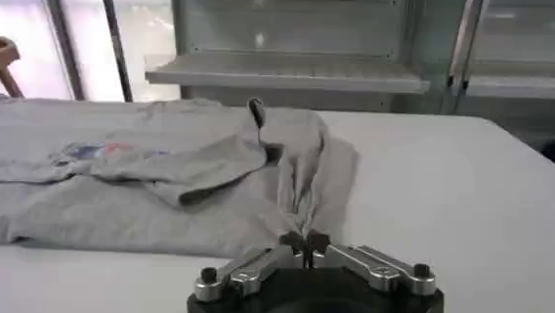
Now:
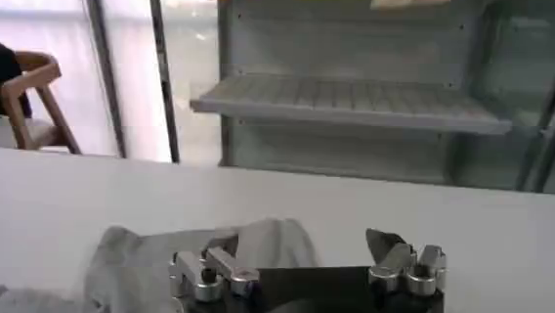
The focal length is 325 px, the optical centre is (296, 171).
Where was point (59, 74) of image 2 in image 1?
[17, 56]
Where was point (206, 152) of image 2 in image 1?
hidden
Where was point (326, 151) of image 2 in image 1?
hidden
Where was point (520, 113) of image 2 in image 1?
[436, 74]
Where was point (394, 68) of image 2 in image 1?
[337, 42]
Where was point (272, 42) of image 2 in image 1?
[224, 20]
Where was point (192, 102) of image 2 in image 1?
[147, 74]
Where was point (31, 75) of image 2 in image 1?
out of view
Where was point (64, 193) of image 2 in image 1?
[28, 121]
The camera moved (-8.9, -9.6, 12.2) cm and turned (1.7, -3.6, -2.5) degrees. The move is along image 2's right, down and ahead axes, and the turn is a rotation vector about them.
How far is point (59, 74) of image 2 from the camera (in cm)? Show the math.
Match in image 1: (17, 56)
Lens distortion: small
With the camera's turn undone = (17, 56) rotated by (-1.7, 3.6, 2.5) degrees = (58, 61)
Shift in y = 61 - 74 = -13 px
Pixels from centre = 61 - 171 = -110 px
Depth = (focal length * move down - pixels from centre * move ahead) / shift = (325 * (-9.6) - (-110) * 12.2) / (-13) = (-3120 - (-1342)) / (-13) = -1778 / (-13) = 136.8 cm
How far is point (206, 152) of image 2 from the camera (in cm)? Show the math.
Match in image 1: hidden, so can't triangulate
Estimated depth: about 145.7 cm
